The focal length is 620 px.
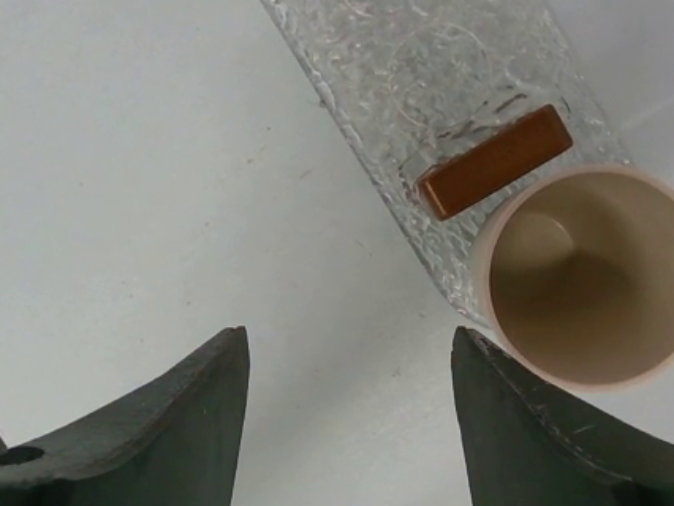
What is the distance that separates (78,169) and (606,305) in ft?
0.89

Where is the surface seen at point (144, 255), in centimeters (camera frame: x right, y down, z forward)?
(-10.2, 0.1, 33.0)

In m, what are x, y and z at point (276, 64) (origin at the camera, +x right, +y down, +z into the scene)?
(-0.031, -0.096, 0.319)

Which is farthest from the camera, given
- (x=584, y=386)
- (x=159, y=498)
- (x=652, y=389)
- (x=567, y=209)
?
(x=652, y=389)

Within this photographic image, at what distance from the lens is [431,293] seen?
1.050 ft

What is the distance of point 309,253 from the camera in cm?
32.4

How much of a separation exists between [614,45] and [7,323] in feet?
1.15

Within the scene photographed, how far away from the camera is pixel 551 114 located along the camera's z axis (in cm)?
23.3

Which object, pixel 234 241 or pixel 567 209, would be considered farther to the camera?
pixel 234 241

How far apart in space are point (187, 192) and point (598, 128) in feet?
0.70

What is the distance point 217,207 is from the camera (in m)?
0.33

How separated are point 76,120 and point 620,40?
28.1 cm

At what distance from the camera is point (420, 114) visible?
311 mm

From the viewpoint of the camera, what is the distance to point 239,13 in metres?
0.32

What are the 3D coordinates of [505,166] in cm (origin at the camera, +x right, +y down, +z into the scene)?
(6.4, -3.3, 23.4)

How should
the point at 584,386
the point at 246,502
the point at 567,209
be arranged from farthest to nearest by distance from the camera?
the point at 246,502, the point at 567,209, the point at 584,386

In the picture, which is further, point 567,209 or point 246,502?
point 246,502

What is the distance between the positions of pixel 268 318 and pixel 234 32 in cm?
14.8

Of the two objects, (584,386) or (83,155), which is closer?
(584,386)

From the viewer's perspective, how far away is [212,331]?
0.33 m

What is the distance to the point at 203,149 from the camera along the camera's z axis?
1.065 ft

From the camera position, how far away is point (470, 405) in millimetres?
125

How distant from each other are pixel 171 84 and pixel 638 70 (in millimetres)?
236
